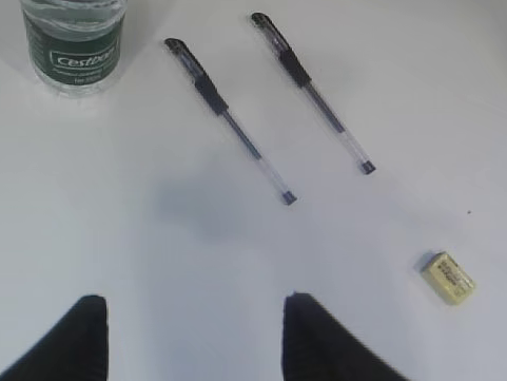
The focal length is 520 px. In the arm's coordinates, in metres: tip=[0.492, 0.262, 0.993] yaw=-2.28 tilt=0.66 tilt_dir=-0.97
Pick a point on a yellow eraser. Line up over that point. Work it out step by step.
Yellow eraser: at (443, 272)
Spot straight below the gripper: (123, 334)
Offset right in the picture ≈ 0.223 m
Offset up in the picture ≈ 0.046 m
Picture right, in the arm's axes = (cos(yaw), sin(yaw)) = (cos(-2.28), sin(-2.28)) = (-0.651, -0.759)
Picture up, in the arm's axes = (-sin(yaw), cos(yaw)) = (0.759, -0.651)
Move = offset right × picture right + offset up × picture up = 0.223 × (-0.651, -0.759) + 0.046 × (0.759, -0.651) = (-0.110, -0.199) m
New position = tip + move = (0.492, 0.262) + (-0.110, -0.199) = (0.382, 0.063) m
Distance to move = √((-0.110)² + (-0.199)²) = 0.227 m
Lined up already (within 0.02 m)? 0.227 ≥ 0.02, so no
